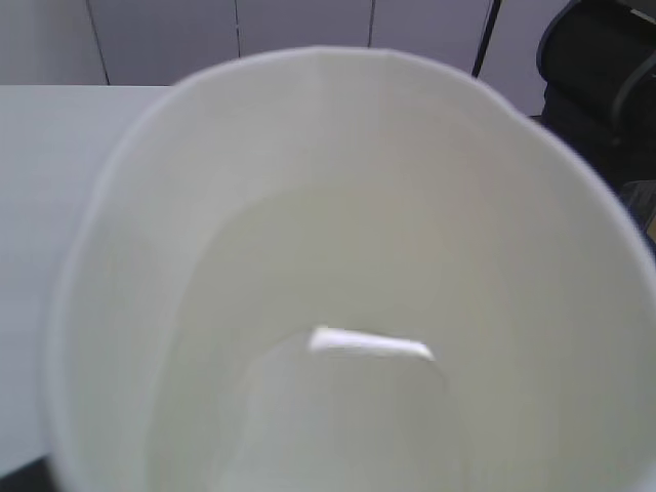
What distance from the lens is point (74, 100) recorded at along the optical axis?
47.8 centimetres

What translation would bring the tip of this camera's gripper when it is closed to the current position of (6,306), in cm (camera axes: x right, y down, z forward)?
(-18.9, 1.3, 17.5)

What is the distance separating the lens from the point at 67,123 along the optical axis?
45.0cm

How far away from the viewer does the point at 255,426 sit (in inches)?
7.98

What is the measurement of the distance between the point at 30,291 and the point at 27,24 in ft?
3.07

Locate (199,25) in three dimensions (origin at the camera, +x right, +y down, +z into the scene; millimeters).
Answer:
(-355, -564, 1402)

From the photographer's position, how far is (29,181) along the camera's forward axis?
38.9 centimetres

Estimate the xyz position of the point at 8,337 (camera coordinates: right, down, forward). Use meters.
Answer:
(-0.176, 0.060, 0.280)

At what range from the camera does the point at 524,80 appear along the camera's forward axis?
183.8 cm

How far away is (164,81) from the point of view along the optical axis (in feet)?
4.90

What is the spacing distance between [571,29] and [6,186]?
1.291 ft

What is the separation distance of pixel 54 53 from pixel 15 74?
0.542ft

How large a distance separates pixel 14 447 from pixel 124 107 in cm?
32.2

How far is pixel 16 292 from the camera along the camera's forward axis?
305 mm

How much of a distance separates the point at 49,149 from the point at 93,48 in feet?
3.49

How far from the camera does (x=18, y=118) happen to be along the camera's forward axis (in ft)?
1.50

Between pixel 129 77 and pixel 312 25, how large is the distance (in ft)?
1.80

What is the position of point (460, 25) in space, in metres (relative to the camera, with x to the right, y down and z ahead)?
(0.424, -0.652, 1.622)

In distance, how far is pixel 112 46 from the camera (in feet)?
4.52
